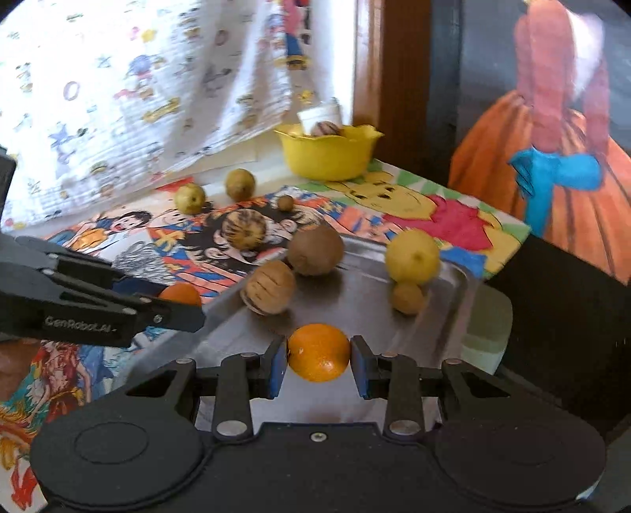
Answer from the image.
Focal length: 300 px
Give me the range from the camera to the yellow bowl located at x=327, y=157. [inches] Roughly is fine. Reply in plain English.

Along the camera's viewing axis, the yellow bowl located at x=327, y=157 is 19 in out.

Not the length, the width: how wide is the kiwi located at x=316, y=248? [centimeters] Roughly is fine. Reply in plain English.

Width-wise, the kiwi located at x=316, y=248 comes in at 6 cm.

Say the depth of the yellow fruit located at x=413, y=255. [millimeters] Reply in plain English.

From where the picture was taken, the yellow fruit located at x=413, y=255 is about 249 mm away.

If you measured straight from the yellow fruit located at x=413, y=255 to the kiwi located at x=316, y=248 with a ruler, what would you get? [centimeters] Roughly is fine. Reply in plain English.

A straight line from the yellow fruit located at x=413, y=255 to the kiwi located at x=316, y=248 would be 9 cm long.

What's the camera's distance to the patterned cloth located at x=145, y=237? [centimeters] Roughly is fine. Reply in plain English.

The camera is separated from the patterned cloth located at x=145, y=237 by 36 cm.

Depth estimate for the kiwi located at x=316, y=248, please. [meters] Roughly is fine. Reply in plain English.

Relative to the camera, the kiwi located at x=316, y=248 sits at a depth of 0.28 m.

